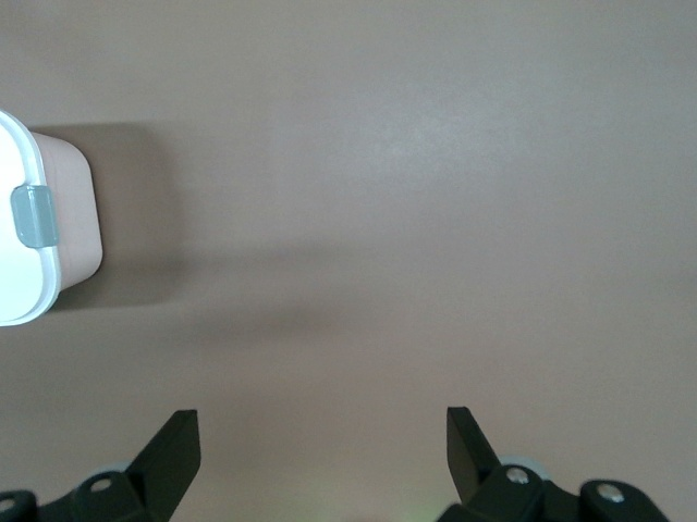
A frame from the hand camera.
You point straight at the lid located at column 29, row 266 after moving 33 cm to the left and 2 cm up.
